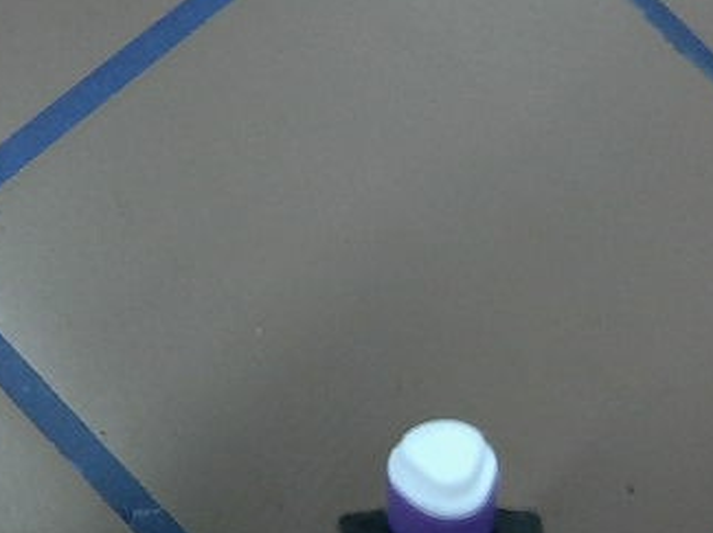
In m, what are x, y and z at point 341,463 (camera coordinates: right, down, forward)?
(-0.005, 0.058, 0.305)

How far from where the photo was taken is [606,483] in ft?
1.041

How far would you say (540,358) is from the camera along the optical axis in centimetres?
32.2

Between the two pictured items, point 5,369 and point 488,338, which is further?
point 488,338

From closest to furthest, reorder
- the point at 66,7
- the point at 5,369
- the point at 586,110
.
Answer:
1. the point at 5,369
2. the point at 66,7
3. the point at 586,110

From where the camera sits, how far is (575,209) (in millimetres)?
334

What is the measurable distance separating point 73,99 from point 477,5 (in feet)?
0.450

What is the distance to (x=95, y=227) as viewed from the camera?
12.08 inches

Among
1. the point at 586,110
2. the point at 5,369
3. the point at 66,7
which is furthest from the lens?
the point at 586,110

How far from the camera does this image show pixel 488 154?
0.332 metres

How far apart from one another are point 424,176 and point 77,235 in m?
0.110

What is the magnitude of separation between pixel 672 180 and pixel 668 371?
0.211 feet

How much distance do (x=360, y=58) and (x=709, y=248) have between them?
0.132 m

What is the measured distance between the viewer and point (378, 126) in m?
0.328

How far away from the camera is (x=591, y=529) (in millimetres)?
314

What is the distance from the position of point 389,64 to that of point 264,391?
0.114 meters

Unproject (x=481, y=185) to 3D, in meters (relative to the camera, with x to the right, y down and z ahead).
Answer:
(0.041, -0.026, 0.330)

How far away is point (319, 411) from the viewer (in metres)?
0.307

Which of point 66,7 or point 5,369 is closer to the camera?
point 5,369

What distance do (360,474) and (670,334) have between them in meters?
0.111

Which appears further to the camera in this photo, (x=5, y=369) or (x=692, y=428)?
(x=692, y=428)

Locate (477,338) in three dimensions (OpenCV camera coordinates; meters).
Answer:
(0.038, 0.023, 0.320)

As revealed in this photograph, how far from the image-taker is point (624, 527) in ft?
1.036
